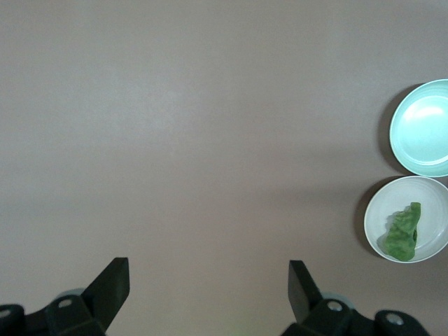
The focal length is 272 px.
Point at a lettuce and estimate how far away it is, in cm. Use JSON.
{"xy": [402, 231], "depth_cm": 57.5}
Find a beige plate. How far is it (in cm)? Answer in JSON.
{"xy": [392, 196], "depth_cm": 59.7}
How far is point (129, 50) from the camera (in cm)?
56.6
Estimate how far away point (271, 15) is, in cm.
54.7
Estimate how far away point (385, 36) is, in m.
0.55
